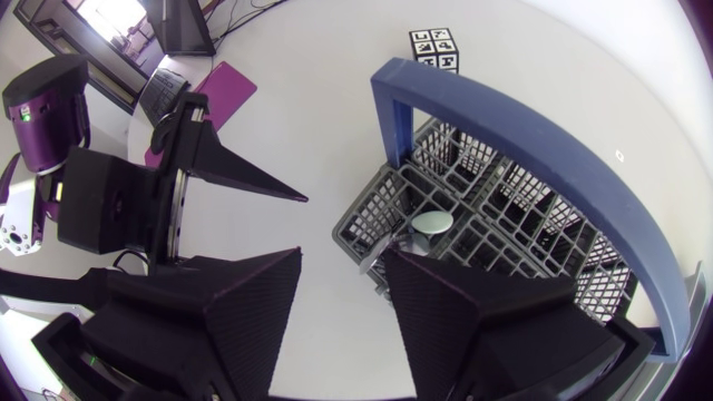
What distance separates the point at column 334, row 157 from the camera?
337 mm

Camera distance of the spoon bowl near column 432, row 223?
136 mm

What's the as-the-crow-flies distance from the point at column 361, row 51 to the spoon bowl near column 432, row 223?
374 mm

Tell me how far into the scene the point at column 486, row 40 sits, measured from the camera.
334 mm

